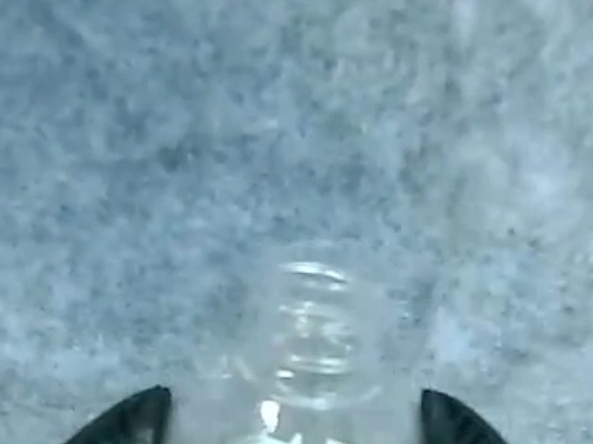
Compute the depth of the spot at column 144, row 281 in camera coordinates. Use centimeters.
12.5
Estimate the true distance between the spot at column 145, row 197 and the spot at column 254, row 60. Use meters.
0.028
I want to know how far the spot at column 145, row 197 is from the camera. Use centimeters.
12.1
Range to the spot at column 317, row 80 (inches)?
4.5
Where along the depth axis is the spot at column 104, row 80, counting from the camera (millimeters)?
115
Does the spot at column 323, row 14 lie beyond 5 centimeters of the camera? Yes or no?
Yes.
